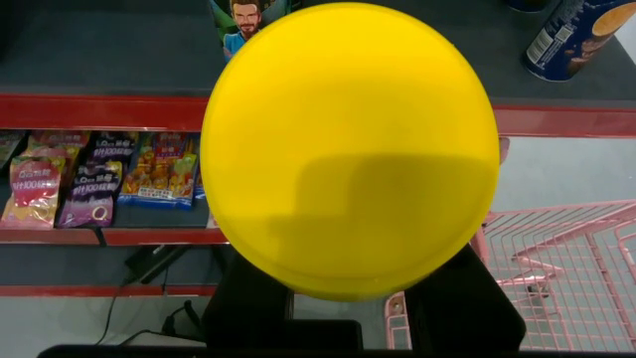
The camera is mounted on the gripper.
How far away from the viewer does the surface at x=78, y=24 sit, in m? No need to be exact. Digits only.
0.42
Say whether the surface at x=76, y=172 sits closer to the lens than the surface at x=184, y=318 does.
Yep.
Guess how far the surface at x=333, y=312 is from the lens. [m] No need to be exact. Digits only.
1.13
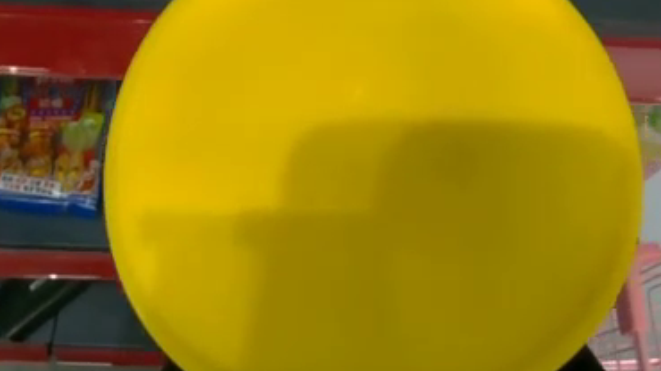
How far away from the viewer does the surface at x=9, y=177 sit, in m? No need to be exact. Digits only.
0.70
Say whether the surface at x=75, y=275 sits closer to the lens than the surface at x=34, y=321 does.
Yep.
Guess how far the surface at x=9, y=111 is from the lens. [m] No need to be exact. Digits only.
0.74
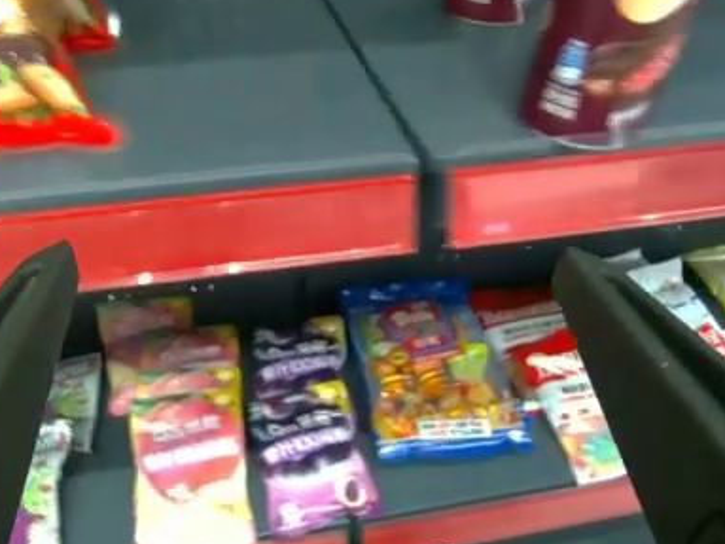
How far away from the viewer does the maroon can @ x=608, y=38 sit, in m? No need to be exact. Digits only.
0.30
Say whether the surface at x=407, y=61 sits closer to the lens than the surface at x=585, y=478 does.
Yep.
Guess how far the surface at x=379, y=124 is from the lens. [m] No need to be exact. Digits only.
0.35
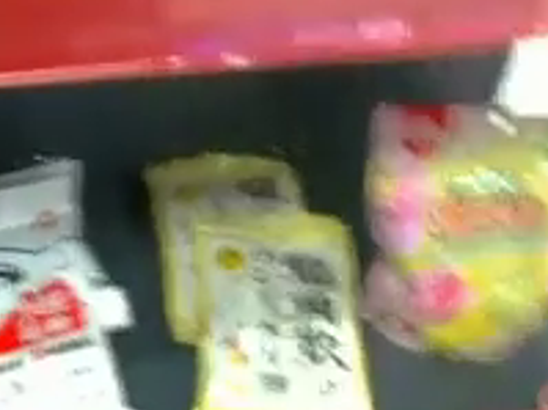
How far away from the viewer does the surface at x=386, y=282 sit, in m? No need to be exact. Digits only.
0.73
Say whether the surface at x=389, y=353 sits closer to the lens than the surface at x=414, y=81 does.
Yep.
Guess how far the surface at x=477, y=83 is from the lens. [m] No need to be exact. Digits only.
0.89
